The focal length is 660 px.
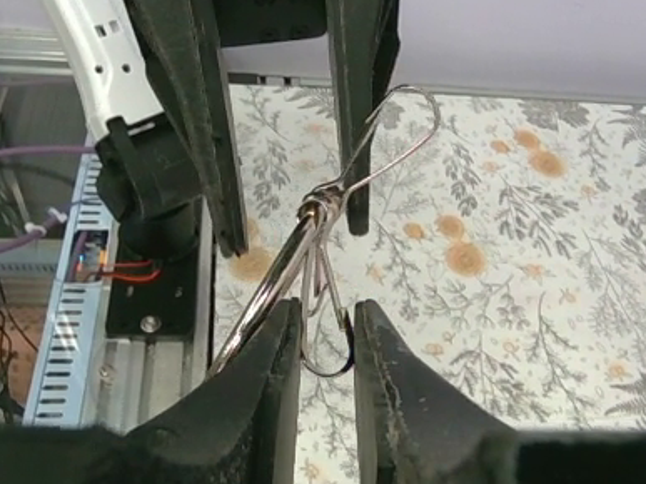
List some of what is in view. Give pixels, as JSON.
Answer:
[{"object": "ring", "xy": [279, 282]}]

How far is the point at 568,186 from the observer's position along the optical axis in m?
0.697

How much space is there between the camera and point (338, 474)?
476mm

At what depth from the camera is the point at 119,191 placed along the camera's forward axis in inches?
18.63

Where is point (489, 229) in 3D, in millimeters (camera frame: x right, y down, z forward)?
(165, -13, 643)

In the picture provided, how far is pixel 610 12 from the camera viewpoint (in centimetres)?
77.9

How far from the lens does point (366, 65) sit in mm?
159

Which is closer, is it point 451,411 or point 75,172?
point 451,411

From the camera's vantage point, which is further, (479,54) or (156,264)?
(479,54)

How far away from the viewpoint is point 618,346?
575 mm

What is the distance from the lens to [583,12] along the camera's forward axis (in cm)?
77.7

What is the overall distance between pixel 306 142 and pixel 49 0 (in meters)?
0.307

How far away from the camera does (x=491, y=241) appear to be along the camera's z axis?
634 millimetres

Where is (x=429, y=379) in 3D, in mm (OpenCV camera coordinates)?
(16, 20, 96)

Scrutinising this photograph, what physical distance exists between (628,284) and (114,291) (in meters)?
0.472

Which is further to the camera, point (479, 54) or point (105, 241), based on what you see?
point (479, 54)

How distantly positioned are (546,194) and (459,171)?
0.094 m

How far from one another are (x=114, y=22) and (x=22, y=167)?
0.799 feet
